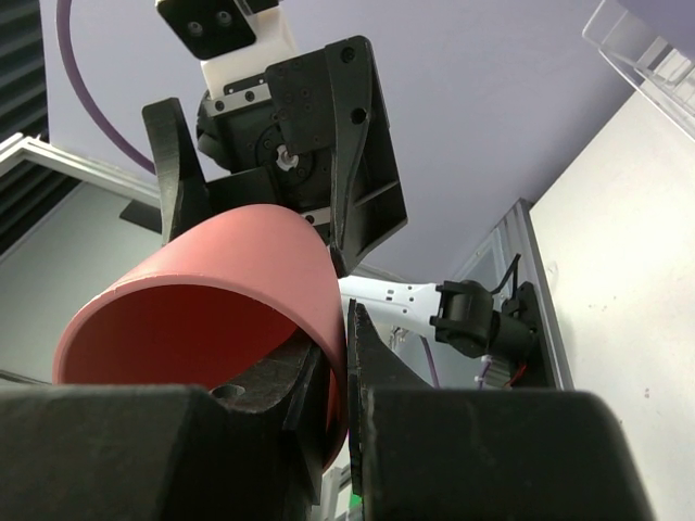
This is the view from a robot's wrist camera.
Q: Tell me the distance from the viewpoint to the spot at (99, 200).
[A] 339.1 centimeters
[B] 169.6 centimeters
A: [A] 339.1 centimeters
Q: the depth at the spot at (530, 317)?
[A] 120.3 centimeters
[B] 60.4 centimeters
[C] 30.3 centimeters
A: [B] 60.4 centimeters
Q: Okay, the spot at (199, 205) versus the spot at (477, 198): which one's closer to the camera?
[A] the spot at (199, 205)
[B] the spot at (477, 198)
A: [A] the spot at (199, 205)
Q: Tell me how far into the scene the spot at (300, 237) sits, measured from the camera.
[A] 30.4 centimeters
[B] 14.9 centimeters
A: [B] 14.9 centimeters
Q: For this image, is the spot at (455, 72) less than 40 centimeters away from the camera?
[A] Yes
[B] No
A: [B] No
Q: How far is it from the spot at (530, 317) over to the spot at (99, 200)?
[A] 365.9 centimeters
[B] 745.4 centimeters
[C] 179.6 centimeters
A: [A] 365.9 centimeters
